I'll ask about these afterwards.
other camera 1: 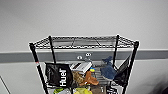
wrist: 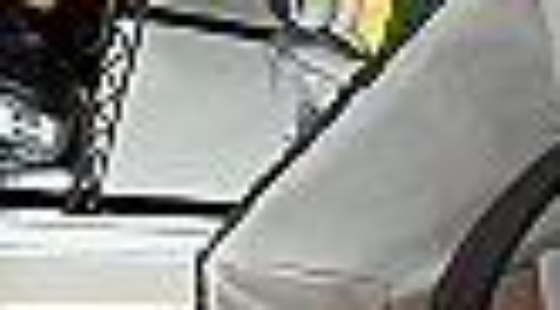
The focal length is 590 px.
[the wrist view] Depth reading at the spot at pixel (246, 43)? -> The spot at pixel (246, 43) has a depth from the camera of 1024 mm.
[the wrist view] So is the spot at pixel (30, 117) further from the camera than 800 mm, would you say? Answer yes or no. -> no
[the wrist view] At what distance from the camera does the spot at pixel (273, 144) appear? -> The spot at pixel (273, 144) is at a depth of 1351 mm.
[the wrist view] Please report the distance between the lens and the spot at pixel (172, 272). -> The depth of the spot at pixel (172, 272) is 2711 mm.
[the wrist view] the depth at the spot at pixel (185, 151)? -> The spot at pixel (185, 151) appears at a camera distance of 1368 mm.
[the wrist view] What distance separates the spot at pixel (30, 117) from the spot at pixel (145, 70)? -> The Euclidean distance from the spot at pixel (30, 117) to the spot at pixel (145, 70) measures 561 mm.
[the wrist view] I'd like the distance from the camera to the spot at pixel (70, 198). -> From where the picture was taken, the spot at pixel (70, 198) is about 709 mm away.
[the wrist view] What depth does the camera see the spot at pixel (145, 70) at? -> Relative to the camera, the spot at pixel (145, 70) sits at a depth of 1076 mm.
